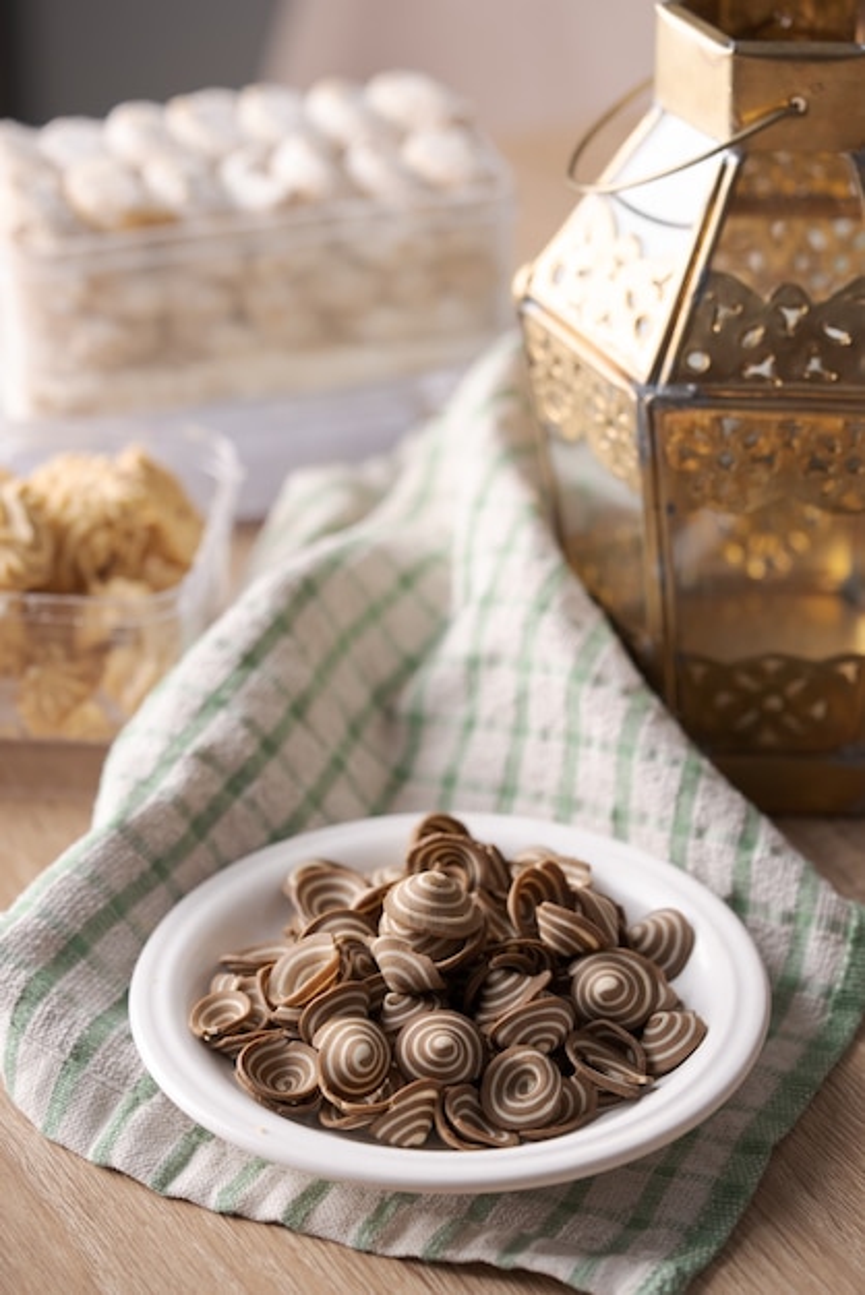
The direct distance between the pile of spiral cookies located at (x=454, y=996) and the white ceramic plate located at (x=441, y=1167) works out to 7.7cm.
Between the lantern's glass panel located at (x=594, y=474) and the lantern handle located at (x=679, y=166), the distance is 12.9cm.
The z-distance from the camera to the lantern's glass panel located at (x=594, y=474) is 101.9cm.
